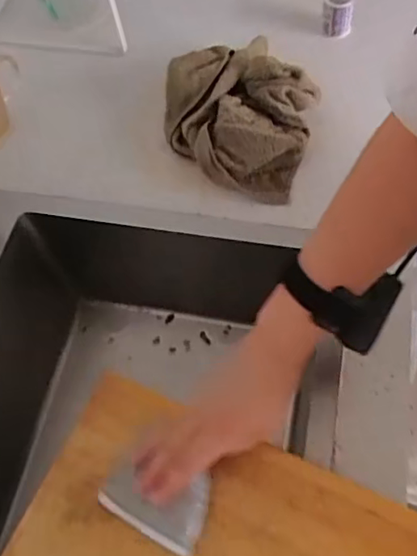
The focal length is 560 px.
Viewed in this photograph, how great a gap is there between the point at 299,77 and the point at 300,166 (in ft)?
0.311

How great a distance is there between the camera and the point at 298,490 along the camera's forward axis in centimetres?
44.9

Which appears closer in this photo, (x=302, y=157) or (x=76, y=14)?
(x=302, y=157)

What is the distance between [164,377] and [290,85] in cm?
39.4

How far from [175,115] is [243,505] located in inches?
15.45

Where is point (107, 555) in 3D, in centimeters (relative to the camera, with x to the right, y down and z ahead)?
(-7.9, 21.6, 47.7)

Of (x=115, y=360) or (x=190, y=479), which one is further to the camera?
(x=115, y=360)

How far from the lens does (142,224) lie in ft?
1.925

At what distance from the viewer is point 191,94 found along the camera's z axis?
1.992 ft

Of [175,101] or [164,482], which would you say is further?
[175,101]

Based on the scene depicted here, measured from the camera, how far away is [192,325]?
74.6cm

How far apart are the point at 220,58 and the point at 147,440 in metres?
0.401

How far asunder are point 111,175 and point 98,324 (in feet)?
0.735

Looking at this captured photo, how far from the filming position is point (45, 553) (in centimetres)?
49.4

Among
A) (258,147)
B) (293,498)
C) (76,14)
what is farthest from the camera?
(76,14)

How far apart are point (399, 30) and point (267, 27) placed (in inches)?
8.30

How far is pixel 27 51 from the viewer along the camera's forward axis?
71.9cm

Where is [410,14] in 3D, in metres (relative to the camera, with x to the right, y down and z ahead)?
(0.297, -0.387, 0.768)

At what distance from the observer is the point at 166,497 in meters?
0.467

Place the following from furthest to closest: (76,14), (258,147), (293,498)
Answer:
(76,14) → (258,147) → (293,498)

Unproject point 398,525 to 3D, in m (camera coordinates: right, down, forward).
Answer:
(0.135, 0.174, 0.414)

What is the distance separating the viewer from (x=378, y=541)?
41.4 cm

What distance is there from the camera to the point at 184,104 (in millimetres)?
610
